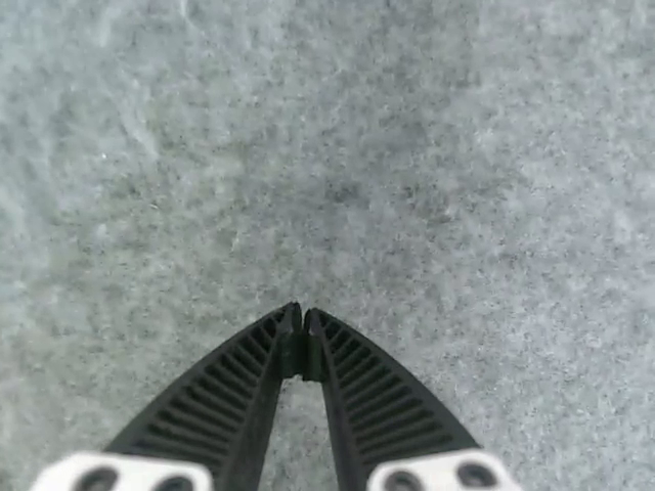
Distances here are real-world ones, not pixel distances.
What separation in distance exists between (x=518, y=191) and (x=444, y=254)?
34 mm

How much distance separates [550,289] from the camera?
0.536 ft

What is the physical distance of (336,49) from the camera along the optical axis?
0.499 feet

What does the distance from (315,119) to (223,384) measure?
0.294 feet

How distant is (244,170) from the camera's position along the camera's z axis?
14.9cm

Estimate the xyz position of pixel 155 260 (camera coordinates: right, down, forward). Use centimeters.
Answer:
(-5.3, 0.6, 14.6)

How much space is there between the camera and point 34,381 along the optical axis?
143 mm

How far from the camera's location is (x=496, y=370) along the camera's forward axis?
6.34 inches

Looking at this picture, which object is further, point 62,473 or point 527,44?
point 527,44

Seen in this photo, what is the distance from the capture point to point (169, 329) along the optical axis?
14.7 centimetres

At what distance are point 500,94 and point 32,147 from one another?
0.151m

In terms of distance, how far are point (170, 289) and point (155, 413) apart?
0.213ft

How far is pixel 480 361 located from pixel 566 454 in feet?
0.155

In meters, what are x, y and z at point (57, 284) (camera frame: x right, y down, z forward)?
(-0.081, 0.014, 0.143)

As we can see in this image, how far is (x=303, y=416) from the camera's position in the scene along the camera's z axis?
0.502ft

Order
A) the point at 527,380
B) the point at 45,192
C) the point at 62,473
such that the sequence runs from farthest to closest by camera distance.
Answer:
the point at 527,380
the point at 45,192
the point at 62,473

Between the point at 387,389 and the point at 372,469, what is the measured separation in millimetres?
21

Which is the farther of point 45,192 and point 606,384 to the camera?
point 606,384

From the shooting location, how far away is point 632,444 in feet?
0.554

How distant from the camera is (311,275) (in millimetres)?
153

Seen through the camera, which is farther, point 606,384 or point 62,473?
point 606,384

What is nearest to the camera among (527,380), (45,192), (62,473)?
(62,473)

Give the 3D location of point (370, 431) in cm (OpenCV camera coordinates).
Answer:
(0.9, 3.5, 8.6)
